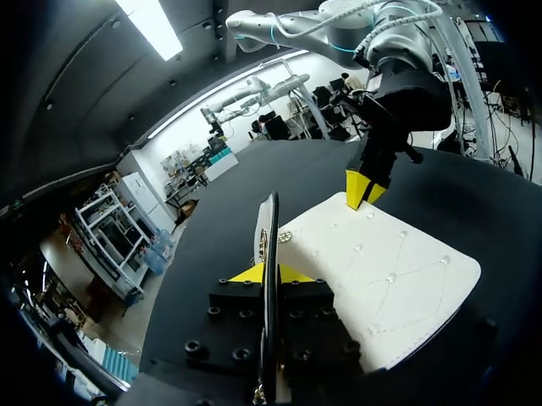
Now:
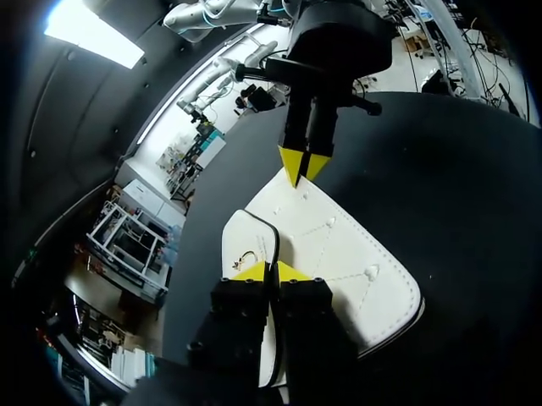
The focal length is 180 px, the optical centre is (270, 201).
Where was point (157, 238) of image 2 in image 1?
[142, 236]
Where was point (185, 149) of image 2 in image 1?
[192, 158]
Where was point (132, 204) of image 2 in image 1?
[127, 195]
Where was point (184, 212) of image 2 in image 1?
[175, 219]
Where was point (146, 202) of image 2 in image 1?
[141, 198]
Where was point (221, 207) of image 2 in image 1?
[236, 222]
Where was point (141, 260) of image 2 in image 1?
[122, 253]
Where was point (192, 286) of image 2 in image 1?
[194, 296]
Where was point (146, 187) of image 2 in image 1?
[144, 183]
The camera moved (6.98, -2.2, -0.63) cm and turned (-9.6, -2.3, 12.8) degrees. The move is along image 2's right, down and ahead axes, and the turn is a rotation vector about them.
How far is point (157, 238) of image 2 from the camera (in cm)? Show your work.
Match in image 1: (142, 236)
Lens distortion: too large to triangulate
Depth by eye ~ 331.4 cm
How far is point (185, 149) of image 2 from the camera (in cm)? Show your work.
Match in image 1: (192, 158)
Lens distortion: too large to triangulate
Depth by eye ~ 483.0 cm
